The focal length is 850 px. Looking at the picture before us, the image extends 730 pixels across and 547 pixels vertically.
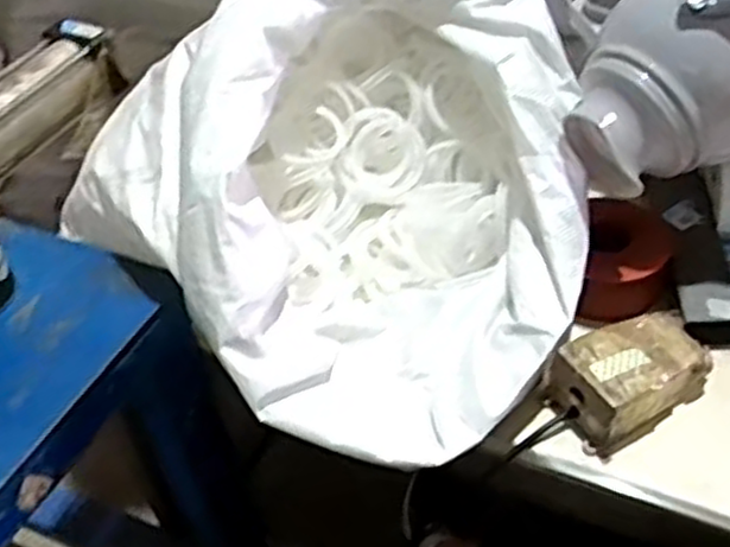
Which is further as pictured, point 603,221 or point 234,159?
point 603,221

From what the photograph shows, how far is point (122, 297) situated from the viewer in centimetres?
63.7

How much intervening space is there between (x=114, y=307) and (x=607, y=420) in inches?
14.27

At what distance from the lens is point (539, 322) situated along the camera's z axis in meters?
0.59

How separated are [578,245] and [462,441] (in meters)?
0.17

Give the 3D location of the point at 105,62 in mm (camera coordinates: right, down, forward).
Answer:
(-229, -187, 764)

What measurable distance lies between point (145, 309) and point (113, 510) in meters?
0.50

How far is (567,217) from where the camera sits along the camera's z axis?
0.61 metres

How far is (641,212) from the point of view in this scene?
2.247ft

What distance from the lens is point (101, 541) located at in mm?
1035

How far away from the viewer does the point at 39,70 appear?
721 millimetres

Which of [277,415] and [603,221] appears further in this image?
[603,221]

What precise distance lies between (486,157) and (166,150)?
25.5 centimetres

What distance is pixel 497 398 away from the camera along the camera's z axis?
0.57 meters

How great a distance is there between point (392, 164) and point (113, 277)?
0.812 feet

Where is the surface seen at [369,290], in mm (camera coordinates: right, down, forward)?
(5, 14, 691)

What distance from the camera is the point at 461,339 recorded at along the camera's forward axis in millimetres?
609

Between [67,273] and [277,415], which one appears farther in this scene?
[67,273]

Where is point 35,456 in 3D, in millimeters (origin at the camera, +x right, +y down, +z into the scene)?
(-208, 116, 547)

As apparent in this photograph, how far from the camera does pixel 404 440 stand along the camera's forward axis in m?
0.56

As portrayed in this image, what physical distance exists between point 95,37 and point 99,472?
20.92 inches
